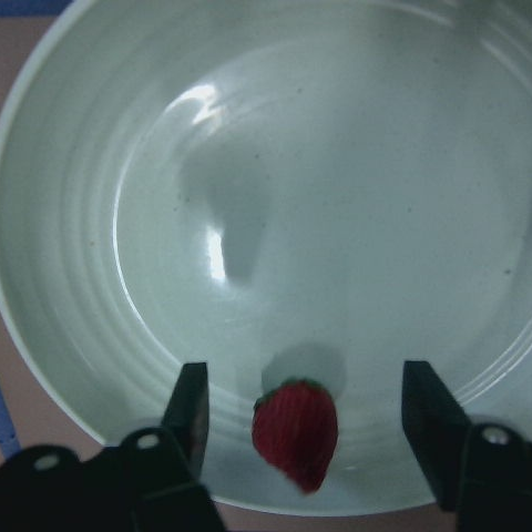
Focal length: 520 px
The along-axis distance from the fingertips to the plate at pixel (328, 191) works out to 0.01m.
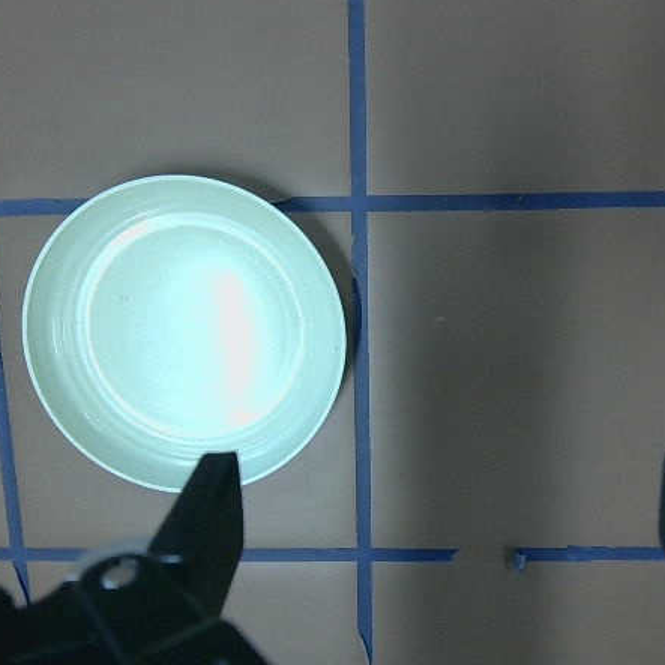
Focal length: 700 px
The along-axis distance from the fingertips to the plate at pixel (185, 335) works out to 0.28m.
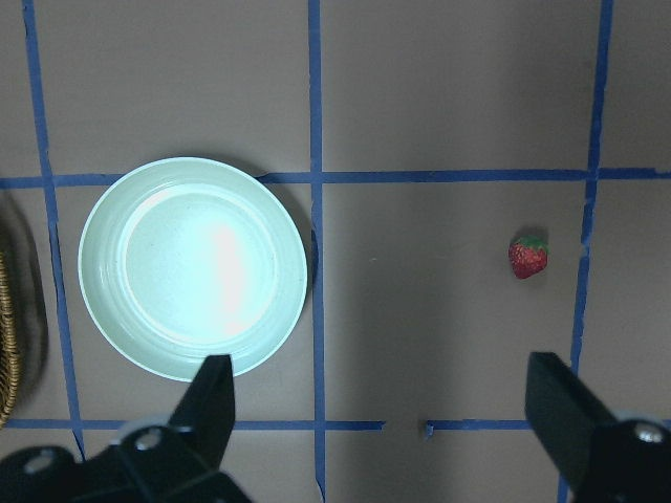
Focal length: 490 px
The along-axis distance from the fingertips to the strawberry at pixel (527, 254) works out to 0.25m.
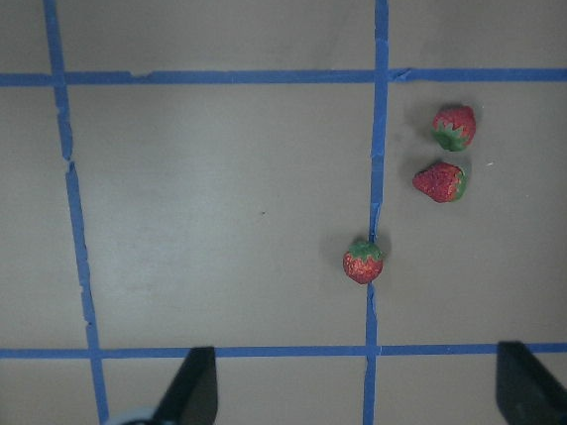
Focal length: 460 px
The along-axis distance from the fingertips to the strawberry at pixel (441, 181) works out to 0.19m.
